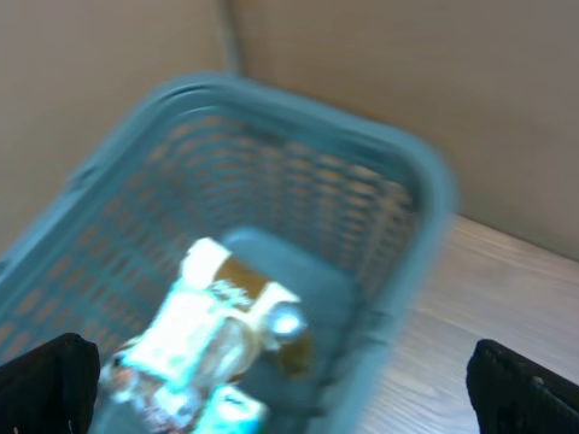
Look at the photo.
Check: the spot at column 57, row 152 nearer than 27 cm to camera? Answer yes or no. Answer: no
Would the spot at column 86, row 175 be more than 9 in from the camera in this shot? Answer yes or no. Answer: yes
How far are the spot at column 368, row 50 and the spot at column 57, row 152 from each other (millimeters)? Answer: 400 mm
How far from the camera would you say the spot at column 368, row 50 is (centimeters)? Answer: 49.5 cm
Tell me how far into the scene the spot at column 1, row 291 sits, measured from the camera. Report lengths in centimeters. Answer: 30.2 cm
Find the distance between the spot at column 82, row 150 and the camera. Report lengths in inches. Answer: 19.1 in
